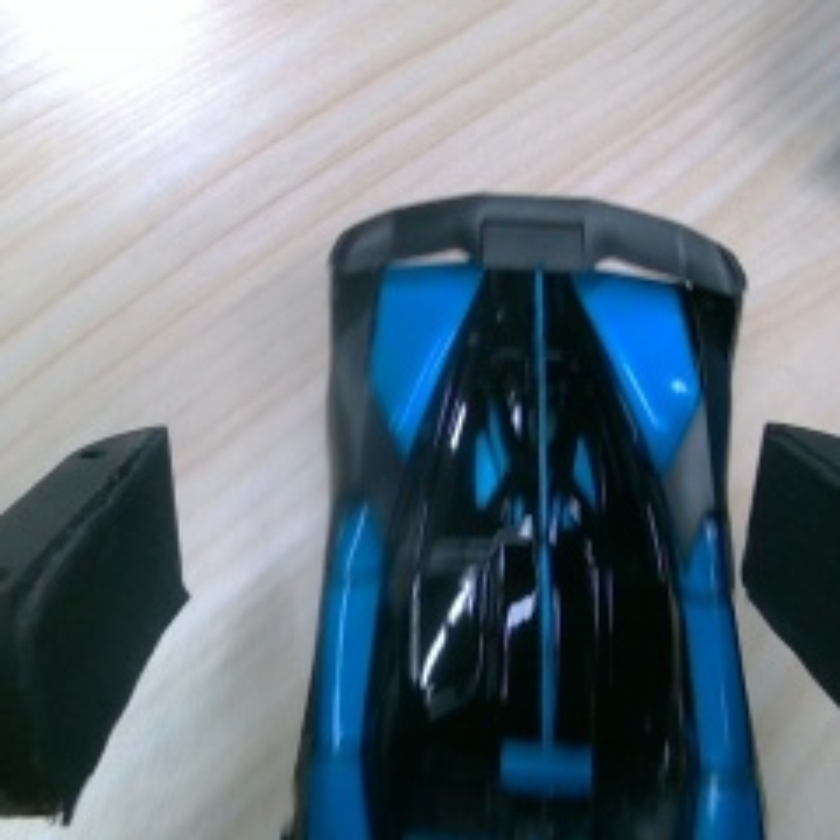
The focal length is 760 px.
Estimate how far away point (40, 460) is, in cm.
14.7
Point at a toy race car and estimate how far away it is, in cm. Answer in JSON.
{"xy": [530, 708], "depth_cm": 9.7}
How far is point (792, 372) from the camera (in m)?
0.157
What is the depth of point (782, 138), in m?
0.180
